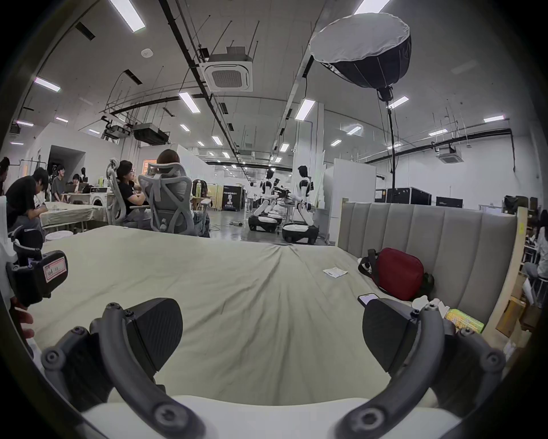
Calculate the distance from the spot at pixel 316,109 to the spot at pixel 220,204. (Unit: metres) 5.87 m
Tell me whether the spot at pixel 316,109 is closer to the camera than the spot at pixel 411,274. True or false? false
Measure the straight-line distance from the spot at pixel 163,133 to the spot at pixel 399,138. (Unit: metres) 10.45 m
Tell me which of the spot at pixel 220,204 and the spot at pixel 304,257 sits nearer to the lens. the spot at pixel 304,257
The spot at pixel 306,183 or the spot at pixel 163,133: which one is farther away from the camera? the spot at pixel 163,133
